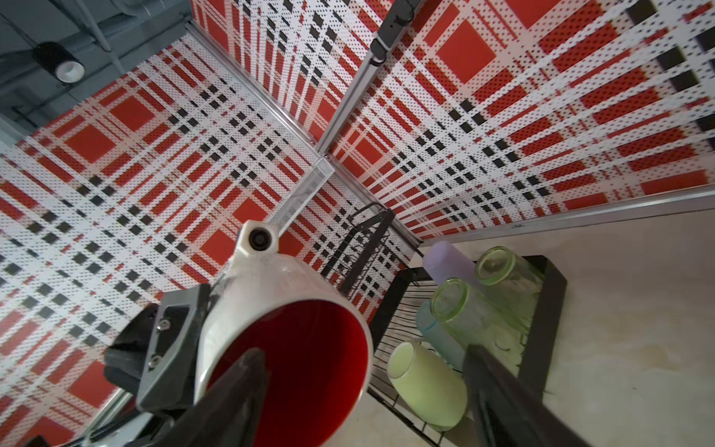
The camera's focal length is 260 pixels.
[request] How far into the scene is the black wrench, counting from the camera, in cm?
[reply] no black wrench in view
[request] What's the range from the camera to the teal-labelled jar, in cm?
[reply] not in the image
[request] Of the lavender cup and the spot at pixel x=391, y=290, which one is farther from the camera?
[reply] the spot at pixel x=391, y=290
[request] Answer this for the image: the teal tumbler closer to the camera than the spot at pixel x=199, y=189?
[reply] yes
